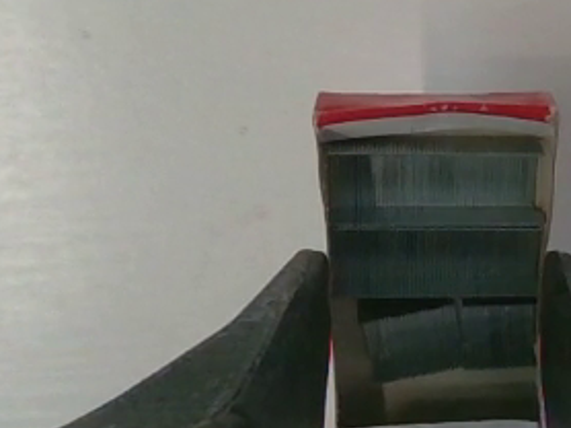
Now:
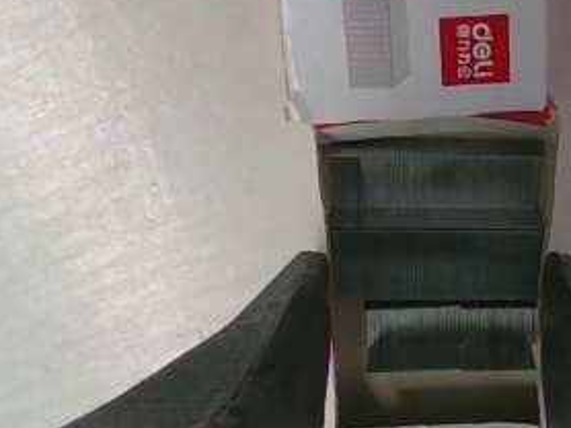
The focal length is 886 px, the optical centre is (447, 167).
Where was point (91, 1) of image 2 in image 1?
out of view
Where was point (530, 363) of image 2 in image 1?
moved
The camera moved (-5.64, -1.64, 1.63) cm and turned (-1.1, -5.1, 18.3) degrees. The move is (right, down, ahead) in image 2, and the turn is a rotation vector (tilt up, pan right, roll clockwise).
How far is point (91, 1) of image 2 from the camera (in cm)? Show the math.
In image 1: out of view, so can't triangulate
Depth ≈ 13.6 cm
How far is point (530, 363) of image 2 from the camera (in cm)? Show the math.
In image 1: it moved, so can't triangulate
Depth ≈ 14.4 cm
